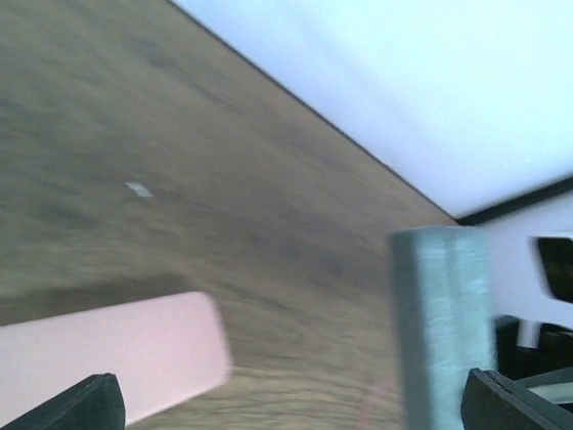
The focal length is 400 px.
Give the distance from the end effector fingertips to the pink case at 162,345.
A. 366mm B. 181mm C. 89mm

B

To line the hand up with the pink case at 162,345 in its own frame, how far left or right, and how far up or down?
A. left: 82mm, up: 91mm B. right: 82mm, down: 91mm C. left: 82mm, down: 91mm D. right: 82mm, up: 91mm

C

